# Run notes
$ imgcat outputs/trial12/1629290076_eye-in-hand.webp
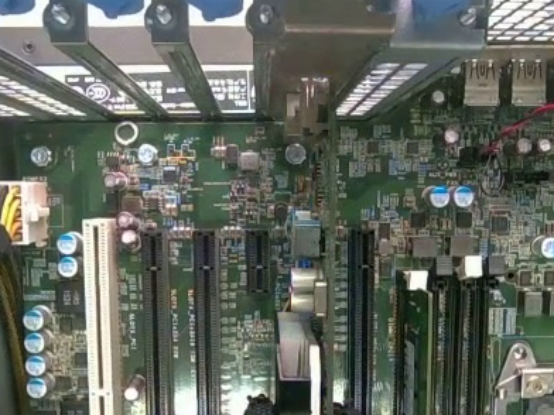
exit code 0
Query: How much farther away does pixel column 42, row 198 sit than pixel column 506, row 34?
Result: 3.3 cm.
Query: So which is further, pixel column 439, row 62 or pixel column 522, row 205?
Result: Pixel column 522, row 205.
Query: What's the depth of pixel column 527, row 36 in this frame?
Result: 18.3 cm.
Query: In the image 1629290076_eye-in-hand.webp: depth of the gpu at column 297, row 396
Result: 13.3 cm.
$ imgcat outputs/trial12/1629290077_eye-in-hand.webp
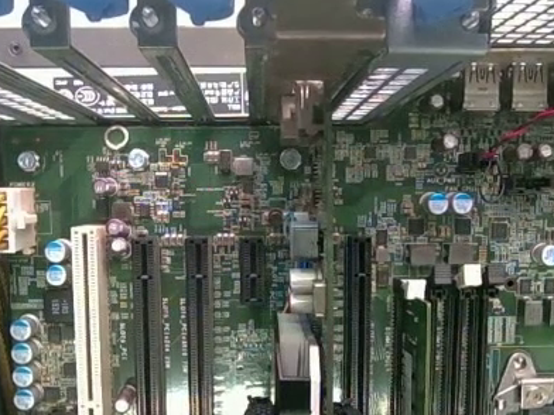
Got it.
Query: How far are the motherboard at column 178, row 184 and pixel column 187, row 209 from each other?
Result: 1.0 cm.
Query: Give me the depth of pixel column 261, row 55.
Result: 11.7 cm.
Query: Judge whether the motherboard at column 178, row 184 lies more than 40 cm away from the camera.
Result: No.
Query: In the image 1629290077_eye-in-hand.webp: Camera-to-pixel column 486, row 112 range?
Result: 20.8 cm.
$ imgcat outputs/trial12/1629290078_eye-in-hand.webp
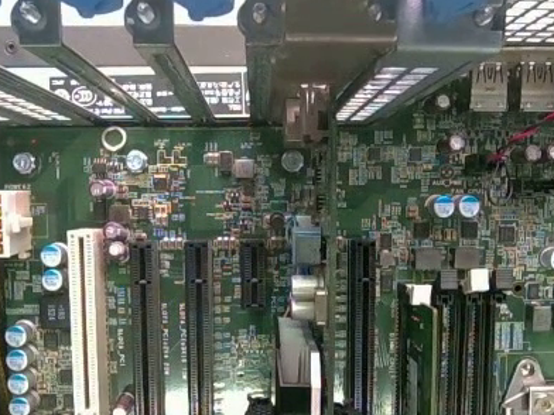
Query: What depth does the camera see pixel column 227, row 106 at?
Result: 21.0 cm.
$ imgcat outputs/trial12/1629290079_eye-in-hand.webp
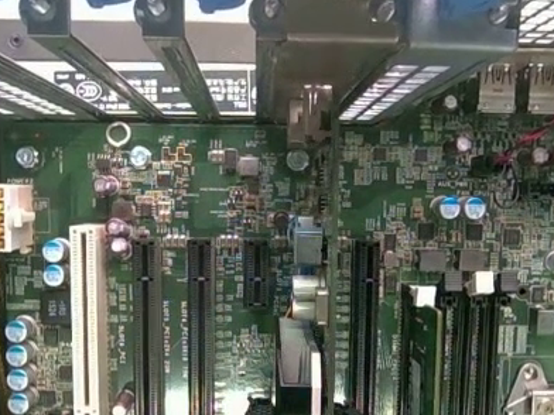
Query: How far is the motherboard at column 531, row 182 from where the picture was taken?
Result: 21.0 cm.
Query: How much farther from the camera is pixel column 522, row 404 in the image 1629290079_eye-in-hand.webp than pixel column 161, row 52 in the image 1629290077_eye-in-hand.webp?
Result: 9.9 cm.
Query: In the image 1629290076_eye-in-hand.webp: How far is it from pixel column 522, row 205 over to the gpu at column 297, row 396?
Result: 14.1 cm.
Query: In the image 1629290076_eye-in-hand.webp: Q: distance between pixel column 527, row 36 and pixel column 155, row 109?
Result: 12.8 cm.
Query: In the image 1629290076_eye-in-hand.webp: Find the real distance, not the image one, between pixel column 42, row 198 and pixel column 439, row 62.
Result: 15.6 cm.
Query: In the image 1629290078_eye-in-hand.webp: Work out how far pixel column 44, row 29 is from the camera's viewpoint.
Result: 10.2 cm.
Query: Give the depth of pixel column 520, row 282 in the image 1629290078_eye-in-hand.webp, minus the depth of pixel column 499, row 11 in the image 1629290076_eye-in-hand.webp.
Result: 5.7 cm.
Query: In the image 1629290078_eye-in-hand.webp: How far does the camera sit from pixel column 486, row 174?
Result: 21.5 cm.
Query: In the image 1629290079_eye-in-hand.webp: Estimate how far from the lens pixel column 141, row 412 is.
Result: 20.9 cm.
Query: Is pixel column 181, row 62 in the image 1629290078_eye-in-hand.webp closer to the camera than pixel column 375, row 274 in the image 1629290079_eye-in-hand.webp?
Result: Yes.
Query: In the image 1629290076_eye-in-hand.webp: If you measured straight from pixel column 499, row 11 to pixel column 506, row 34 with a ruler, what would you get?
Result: 2.5 cm.
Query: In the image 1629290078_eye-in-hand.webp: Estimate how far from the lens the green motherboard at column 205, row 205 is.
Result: 21.2 cm.
